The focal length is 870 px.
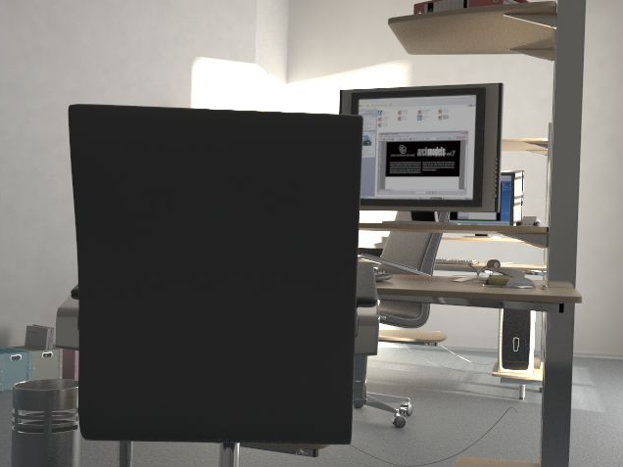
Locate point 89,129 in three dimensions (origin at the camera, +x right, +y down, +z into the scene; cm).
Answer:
(-36, -17, 148)

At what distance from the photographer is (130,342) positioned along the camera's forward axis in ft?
5.10

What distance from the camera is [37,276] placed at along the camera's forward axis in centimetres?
524

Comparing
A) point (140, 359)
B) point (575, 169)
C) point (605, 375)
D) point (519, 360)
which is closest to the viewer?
point (140, 359)

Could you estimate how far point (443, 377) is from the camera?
544 centimetres

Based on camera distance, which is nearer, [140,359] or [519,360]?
[140,359]

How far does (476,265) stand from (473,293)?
2857 millimetres

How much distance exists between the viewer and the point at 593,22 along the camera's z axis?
6670 millimetres

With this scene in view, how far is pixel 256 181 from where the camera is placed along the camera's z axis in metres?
1.49

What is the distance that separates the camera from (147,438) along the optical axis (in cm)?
159

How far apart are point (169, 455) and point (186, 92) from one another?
129 inches

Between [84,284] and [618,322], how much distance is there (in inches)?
227

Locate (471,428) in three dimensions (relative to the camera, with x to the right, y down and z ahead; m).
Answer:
(0.73, 0.89, 3.91)

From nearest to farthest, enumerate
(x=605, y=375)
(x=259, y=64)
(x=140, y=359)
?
(x=140, y=359), (x=605, y=375), (x=259, y=64)

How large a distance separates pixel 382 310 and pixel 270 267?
2.84 meters

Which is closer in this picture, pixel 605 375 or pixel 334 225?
pixel 334 225

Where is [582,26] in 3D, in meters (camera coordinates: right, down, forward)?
(0.70, -0.53, 2.21)

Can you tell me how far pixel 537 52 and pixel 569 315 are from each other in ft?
3.04

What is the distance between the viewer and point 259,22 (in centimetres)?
659

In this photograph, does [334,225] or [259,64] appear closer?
[334,225]

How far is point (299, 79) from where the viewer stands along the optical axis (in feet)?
23.9

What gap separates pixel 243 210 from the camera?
1.51 meters

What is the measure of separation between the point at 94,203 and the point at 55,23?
4.14m
